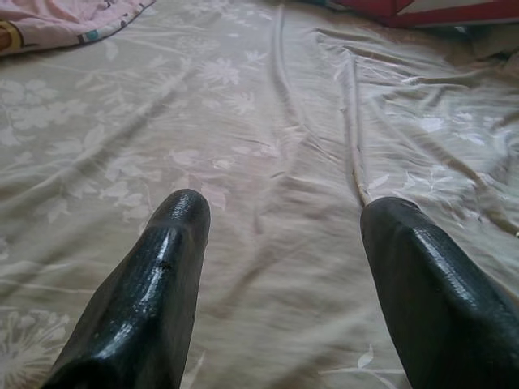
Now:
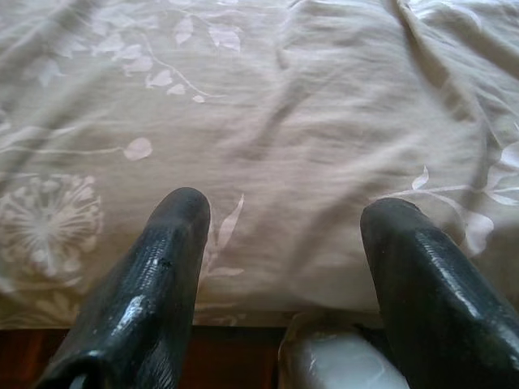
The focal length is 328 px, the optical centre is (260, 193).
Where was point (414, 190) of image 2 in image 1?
[359, 368]
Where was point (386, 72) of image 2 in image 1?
[345, 246]
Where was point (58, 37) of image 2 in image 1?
[75, 181]
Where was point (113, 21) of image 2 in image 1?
[123, 170]
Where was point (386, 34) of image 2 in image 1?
[348, 211]
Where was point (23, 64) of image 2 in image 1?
[38, 200]
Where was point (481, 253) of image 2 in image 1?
out of view
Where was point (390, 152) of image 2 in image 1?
[341, 326]
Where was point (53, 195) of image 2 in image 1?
[26, 331]
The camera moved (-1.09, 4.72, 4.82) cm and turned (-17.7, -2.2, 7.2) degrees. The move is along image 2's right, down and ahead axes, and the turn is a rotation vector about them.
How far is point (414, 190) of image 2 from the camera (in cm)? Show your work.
In image 1: (359, 368)
Lens distortion: small
With the camera's turn undone = (359, 368) rotated by (17.7, 2.2, -7.2) degrees = (376, 242)
Parallax in y = 242 - 190 = 52 px
Pixels from centre = 242 - 193 = 49 px
Depth = (focal length · move down - pixels from centre · move ahead) / parallax = (328 · 4.72 - 49 · 4.82) / 52 = (1548.16 - 236.18) / 52 = 1311.98 / 52 = 25.2 cm
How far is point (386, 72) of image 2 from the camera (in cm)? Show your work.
In image 1: (345, 246)
Lens distortion: small
With the camera's turn undone = (345, 246) rotated by (17.7, 2.2, -7.2) degrees = (359, 132)
Parallax in y = 132 - 72 = 60 px
Pixels from centre = 132 - 193 = -61 px
Depth = (focal length · move down - pixels from centre · move ahead) / parallax = (328 · 4.72 - (-61) · 4.82) / 60 = (1548.16 - (-294.02)) / 60 = 1842.18 / 60 = 30.7 cm
